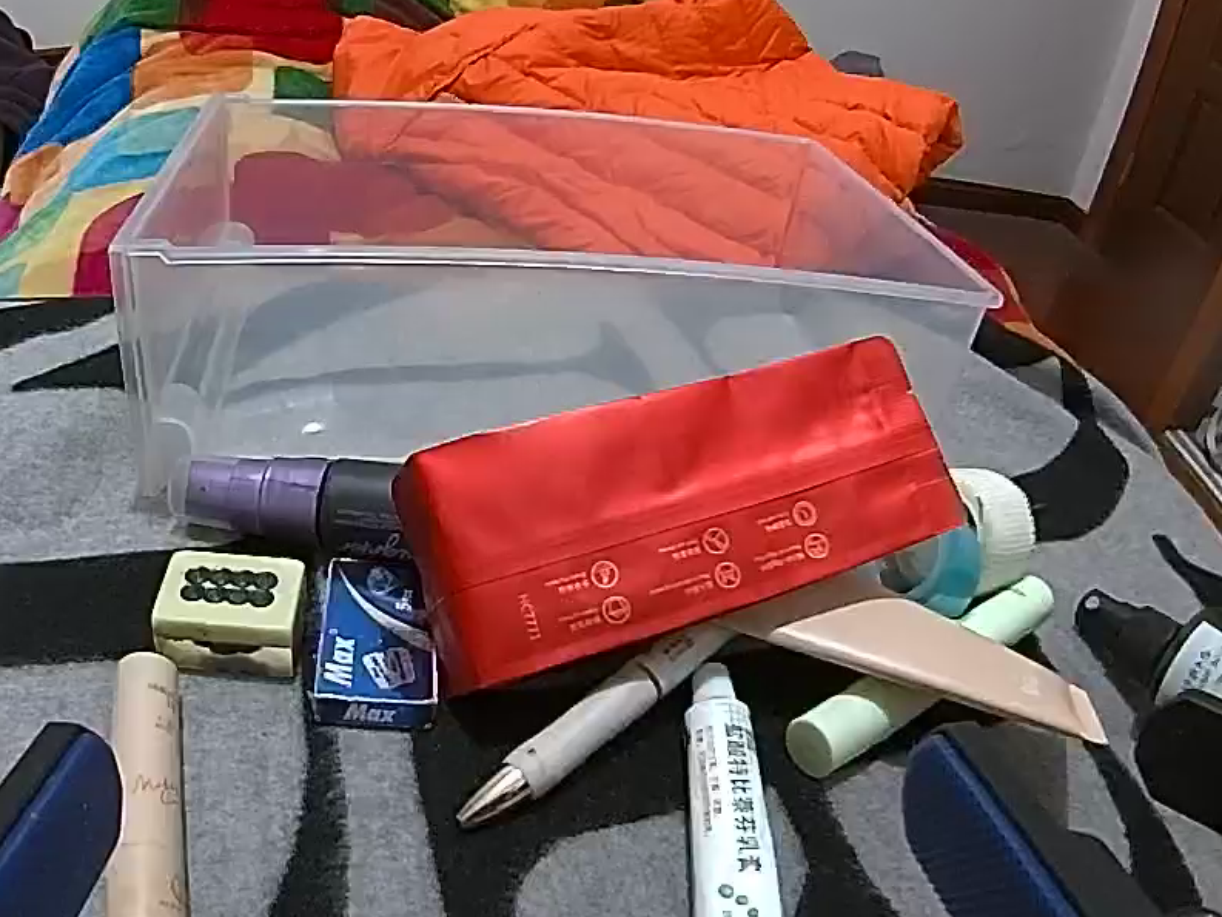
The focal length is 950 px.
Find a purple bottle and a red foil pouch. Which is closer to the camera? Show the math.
Purple bottle: at (282, 498), depth: about 24.0 cm
Red foil pouch: at (675, 510), depth: about 21.1 cm
Compare the depths: 21.1 < 24.0
Closer: red foil pouch
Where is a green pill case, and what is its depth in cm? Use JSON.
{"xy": [228, 611], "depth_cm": 20.7}
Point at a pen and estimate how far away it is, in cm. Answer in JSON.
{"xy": [590, 726], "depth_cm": 19.9}
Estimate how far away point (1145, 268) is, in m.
2.018
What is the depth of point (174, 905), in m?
0.153
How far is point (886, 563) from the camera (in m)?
0.234
